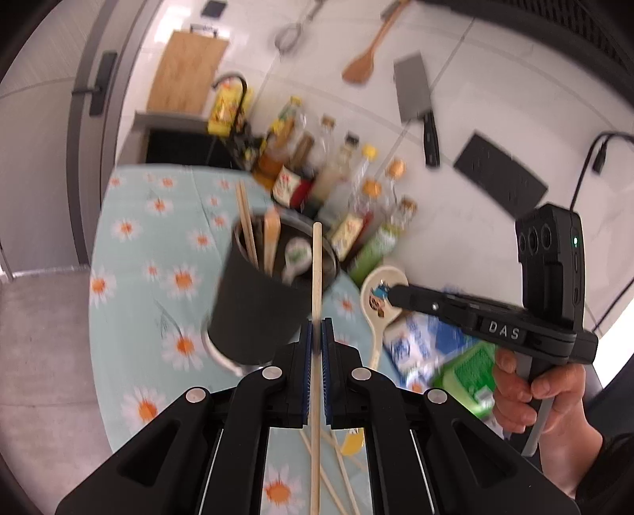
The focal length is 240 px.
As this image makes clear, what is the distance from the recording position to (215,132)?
86.8 centimetres

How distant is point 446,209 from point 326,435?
421 mm

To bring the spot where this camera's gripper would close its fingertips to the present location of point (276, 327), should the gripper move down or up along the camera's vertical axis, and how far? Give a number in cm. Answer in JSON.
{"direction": "down", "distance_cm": 2.2}

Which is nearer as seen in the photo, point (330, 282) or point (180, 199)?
point (330, 282)

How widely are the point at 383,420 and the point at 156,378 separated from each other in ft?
0.857

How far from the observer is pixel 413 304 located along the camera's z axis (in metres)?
0.175

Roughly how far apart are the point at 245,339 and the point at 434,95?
552 mm

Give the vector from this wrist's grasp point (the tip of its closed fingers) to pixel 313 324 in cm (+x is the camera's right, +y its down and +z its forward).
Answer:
(-0.2, -0.5, -0.9)

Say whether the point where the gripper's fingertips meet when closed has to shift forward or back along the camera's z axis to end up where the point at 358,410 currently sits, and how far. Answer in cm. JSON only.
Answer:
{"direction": "back", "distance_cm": 6.5}

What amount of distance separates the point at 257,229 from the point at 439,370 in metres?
0.396

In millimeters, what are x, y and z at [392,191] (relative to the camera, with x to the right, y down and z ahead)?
(147, -144, 452)

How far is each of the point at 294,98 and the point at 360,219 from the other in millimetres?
490

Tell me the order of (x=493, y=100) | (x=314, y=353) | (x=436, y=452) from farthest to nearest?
1. (x=493, y=100)
2. (x=314, y=353)
3. (x=436, y=452)

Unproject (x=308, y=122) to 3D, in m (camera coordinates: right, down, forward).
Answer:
(-0.025, -0.379, 0.572)

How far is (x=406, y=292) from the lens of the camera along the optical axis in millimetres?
181

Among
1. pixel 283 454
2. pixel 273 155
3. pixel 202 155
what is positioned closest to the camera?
pixel 283 454

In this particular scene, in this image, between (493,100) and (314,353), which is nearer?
(314,353)

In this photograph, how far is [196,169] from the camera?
576 mm

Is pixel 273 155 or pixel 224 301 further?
pixel 273 155

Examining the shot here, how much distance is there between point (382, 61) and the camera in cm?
44.6

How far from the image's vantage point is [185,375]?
0.229m

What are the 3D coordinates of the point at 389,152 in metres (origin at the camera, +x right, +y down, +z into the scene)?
(0.157, -0.247, 0.483)

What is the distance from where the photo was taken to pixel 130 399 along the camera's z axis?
0.171 m

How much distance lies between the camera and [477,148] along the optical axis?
33.6 cm

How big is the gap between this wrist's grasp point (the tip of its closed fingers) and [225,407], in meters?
0.071

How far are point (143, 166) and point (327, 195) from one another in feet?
1.593

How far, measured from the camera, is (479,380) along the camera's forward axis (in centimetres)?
32.0
